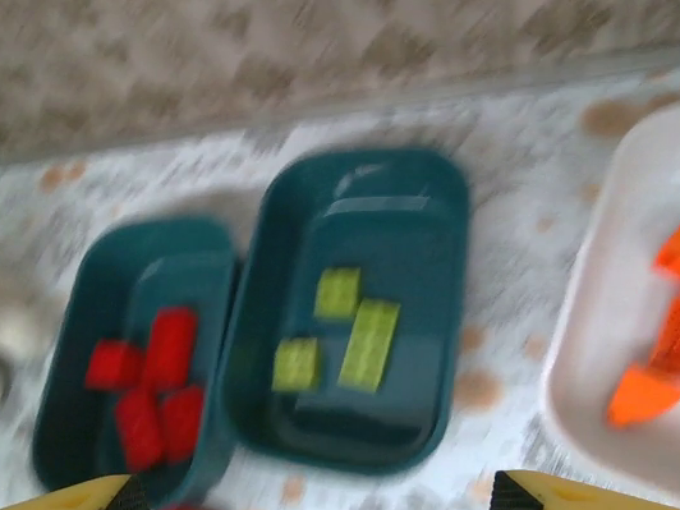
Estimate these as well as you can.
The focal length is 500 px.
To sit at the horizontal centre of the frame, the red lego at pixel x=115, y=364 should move right.
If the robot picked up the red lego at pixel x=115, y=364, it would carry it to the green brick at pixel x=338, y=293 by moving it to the right in the frame.
